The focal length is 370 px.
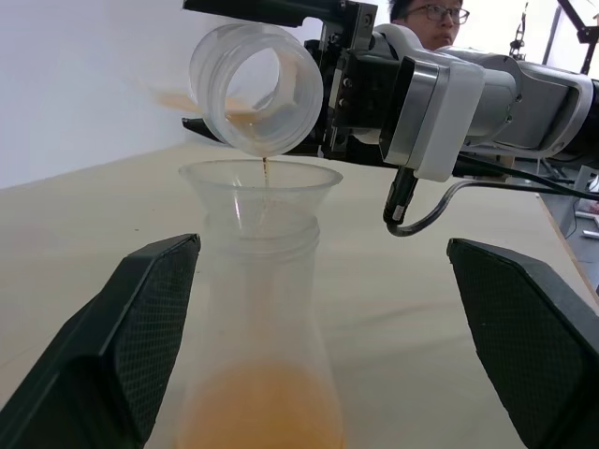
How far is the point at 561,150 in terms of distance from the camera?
241 millimetres

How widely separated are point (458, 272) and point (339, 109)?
0.316 feet

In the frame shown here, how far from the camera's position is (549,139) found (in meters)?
0.235

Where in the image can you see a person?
(427, 12)

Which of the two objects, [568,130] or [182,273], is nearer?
[182,273]

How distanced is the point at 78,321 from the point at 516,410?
83 millimetres

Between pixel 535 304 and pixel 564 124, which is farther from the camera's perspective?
pixel 564 124

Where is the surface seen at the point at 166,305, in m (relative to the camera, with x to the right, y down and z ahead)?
(-0.027, 0.016, 0.076)

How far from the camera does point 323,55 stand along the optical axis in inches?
6.79

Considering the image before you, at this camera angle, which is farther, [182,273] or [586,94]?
[586,94]

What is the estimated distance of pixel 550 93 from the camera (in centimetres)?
21.9

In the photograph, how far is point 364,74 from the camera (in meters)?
0.157

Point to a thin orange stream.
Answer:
(265, 169)

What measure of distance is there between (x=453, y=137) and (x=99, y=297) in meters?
0.146

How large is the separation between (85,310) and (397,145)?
0.140 meters

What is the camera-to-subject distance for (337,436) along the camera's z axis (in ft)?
0.643

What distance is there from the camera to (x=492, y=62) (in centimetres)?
20.6

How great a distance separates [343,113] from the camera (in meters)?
0.166

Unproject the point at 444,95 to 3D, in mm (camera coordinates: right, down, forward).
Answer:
(59, -53, 149)
